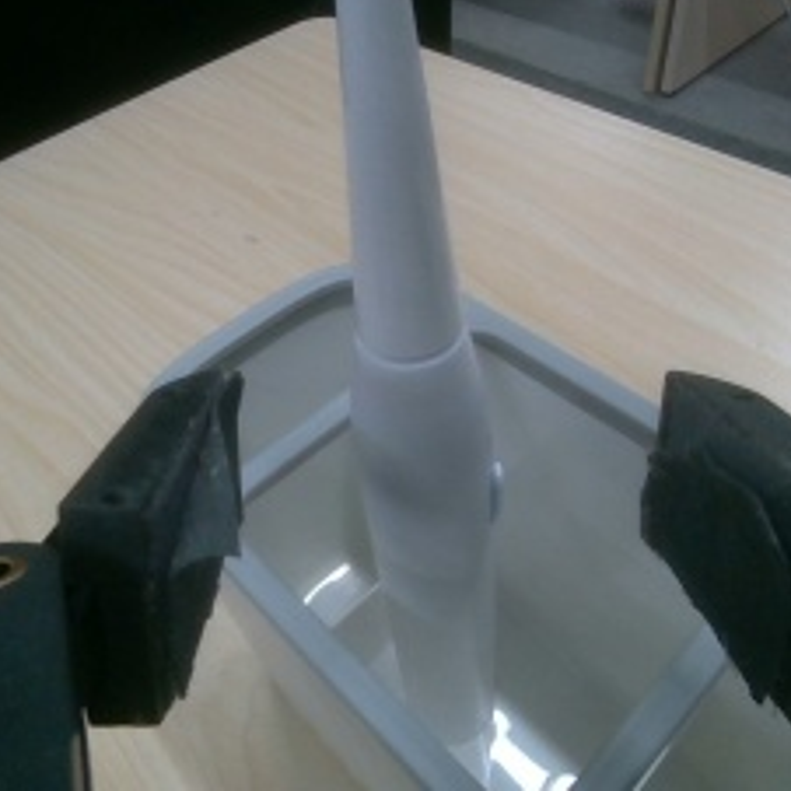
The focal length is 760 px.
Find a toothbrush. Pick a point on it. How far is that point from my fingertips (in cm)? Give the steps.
Where the fingertips would meet: pixel (436, 415), depth ≈ 11.2 cm
Toothbrush: pixel (421, 428), depth ≈ 11.5 cm
Forward = object depth − fingertip depth = 11.5 − 11.2 = 0.3 cm
Right of the fingertips ≈ -0.2 cm
Down from the fingertips ≈ 0.2 cm
Total distance = √(forward² + right² + down²) = √(0.3² + (-0.2)² + 0.2²) = 0.4 cm
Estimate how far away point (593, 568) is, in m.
0.185
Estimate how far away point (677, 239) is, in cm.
34.8
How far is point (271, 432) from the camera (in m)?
0.177
